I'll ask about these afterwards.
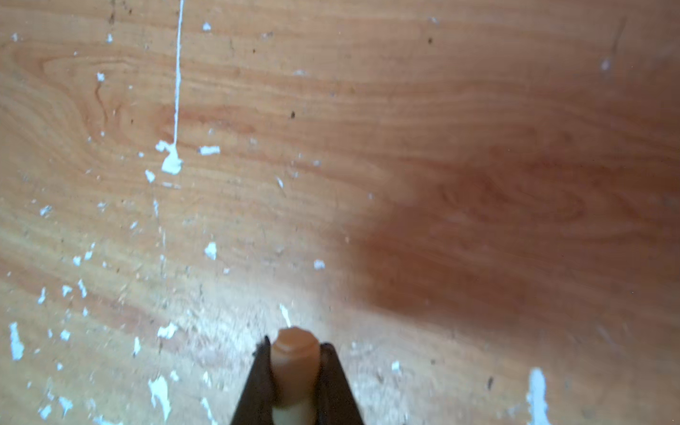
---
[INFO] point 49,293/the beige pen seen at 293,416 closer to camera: The beige pen seen at 293,416.
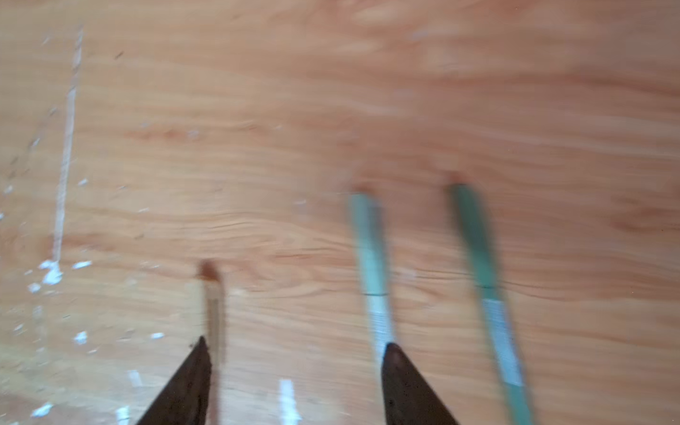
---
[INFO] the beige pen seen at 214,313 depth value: 0.202 metres.
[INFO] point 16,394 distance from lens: 0.187 metres.
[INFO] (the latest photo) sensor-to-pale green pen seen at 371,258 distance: 0.204 metres.
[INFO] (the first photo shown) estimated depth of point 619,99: 0.118 metres.
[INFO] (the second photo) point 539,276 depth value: 0.220 metres.
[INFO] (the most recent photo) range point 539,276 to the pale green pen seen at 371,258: 0.104 metres.
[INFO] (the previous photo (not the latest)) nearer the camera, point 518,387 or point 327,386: Point 327,386.
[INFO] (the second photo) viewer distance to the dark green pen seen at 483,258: 0.211 metres.
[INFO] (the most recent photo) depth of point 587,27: 0.238 metres.
